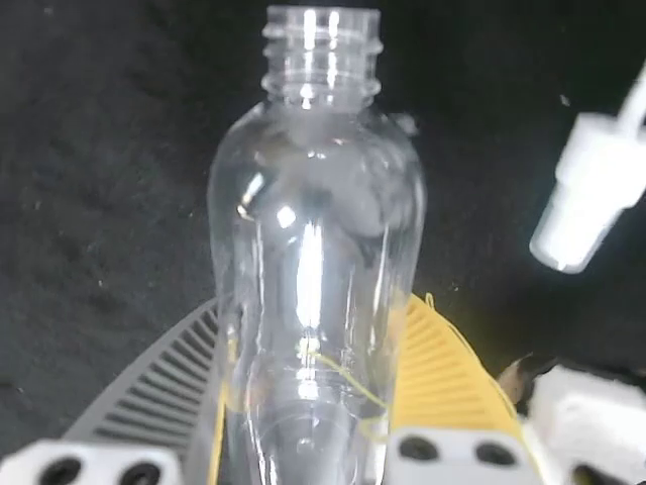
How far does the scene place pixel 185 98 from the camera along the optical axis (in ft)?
0.425

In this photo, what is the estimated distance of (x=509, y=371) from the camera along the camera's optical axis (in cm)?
18.7

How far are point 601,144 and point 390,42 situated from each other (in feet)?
0.218

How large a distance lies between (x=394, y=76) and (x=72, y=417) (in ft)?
0.571

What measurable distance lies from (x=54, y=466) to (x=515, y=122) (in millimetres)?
144

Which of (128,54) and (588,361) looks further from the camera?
(588,361)

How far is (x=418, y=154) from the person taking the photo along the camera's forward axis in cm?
14.1

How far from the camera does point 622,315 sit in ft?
0.580

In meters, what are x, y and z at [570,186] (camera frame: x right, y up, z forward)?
(0.079, 0.015, 0.140)

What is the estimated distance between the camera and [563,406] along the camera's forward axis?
17.4cm

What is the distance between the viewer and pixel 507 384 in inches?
7.43

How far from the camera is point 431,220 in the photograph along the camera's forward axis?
15.2cm

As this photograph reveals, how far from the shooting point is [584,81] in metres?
0.134

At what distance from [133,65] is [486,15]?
0.316 feet

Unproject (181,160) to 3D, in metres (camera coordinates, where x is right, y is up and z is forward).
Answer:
(-0.039, 0.023, 0.138)

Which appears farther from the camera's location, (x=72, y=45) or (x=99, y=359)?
(x=99, y=359)
